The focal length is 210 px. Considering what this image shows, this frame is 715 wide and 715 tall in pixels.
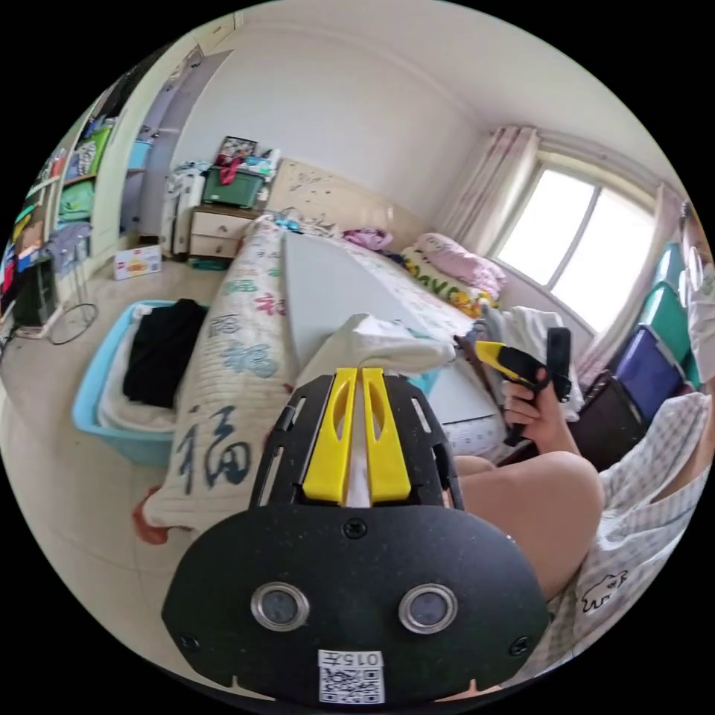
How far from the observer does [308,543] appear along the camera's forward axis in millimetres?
41

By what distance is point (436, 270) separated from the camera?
1.581 metres

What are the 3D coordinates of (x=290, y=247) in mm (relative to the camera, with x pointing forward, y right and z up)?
(842, -318, 529)

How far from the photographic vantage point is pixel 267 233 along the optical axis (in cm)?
100.4

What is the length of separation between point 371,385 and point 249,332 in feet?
0.976

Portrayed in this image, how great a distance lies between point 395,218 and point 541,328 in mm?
2201

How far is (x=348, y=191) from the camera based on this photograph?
1707 millimetres

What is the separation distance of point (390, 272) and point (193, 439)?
55.94 inches

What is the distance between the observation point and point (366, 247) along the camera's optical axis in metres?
1.883

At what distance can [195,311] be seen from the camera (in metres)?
0.531

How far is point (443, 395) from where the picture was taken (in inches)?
15.59

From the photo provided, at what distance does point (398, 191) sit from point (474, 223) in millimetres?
918

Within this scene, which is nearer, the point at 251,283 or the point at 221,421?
the point at 221,421

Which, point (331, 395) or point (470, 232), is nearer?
point (331, 395)

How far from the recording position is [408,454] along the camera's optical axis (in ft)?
0.234

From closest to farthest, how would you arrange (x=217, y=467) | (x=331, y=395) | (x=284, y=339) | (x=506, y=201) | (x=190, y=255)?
(x=331, y=395) < (x=217, y=467) < (x=284, y=339) < (x=190, y=255) < (x=506, y=201)

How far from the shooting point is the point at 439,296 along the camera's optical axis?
149.4cm

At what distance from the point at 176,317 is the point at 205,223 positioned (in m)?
1.240

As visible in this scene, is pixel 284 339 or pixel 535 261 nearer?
pixel 284 339

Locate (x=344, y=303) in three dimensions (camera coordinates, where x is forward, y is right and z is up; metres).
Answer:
(0.550, -0.041, 0.162)

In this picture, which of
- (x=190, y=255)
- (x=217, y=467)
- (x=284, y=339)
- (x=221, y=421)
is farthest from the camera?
(x=190, y=255)

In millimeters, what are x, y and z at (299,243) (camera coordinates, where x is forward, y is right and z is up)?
(1003, -326, 653)

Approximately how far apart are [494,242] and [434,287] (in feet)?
3.905
